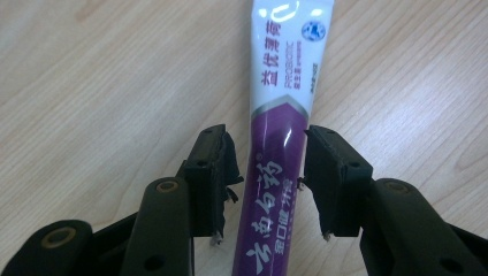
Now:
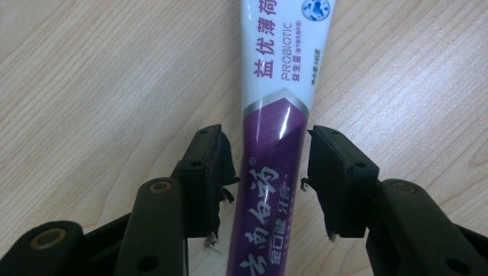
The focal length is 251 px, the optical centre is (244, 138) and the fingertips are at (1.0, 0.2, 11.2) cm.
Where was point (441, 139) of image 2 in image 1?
[428, 144]
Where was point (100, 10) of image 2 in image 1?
[131, 32]
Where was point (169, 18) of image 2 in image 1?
[189, 39]
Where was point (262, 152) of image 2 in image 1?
[267, 149]
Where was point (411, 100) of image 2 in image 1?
[399, 109]
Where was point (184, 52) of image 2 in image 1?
[201, 66]
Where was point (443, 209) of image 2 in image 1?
[436, 209]
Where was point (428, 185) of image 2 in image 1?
[419, 187]
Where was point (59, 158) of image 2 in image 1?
[83, 158]
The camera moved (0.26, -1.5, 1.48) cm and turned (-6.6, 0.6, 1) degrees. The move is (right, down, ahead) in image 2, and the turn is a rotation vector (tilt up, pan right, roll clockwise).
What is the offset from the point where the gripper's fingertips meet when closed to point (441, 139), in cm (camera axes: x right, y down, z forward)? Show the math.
Same point in image 1: (428, 144)
Lens distortion: small
Without the rotation = (428, 144) rotated by (6.6, -0.6, -1) degrees = (425, 112)
Parallax in y = 112 - 139 = -27 px
Pixels from centre = 112 - 138 = -26 px
Depth = (focal length * move down - pixels from centre * move ahead) / parallax = (251 * (-1.5) - (-26) * 1.48) / (-27) = (-376.5 - (-38.48)) / (-27) = -338.02 / (-27) = 12.5 cm
Right of the camera: about 10.0 cm
Down from the camera: about 0.1 cm
From the fingertips = (right, down, depth) - fingertips = (10.0, 0.1, 12.5) - (1.0, 0.2, 11.2) = (9.0, -0.1, 1.3) cm
Is that point where the fingertips would close? no
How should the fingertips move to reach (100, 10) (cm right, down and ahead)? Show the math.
Same point in image 1: (131, 32)
Lens distortion: small
Without the rotation = (131, 32) rotated by (6.6, -0.6, -1) degrees = (119, -2)
Parallax in x = 119 - 100 = 19 px
Pixels from centre = 119 - 244 = -125 px
Depth = (focal length * move right - pixels from centre * move ahead) / parallax = (251 * 0.26 - (-125) * 1.48) / 19 = (65.26 - (-185)) / 19 = 250.26 / 19 = 13.2 cm
Right of the camera = (x - centre x) * depth / focal length = (100 - 244) * 13.2 / 251 = -7.6 cm
Down from the camera = (y - centre y) * depth / focal length = (10 - 138) * 13.2 / 251 = -6.7 cm
From the fingertips = (right, down, depth) - fingertips = (-7.6, -6.7, 13.2) - (1.0, 0.2, 11.2) = (-8.6, -6.9, 2.0) cm
Is that point where the fingertips would close? no
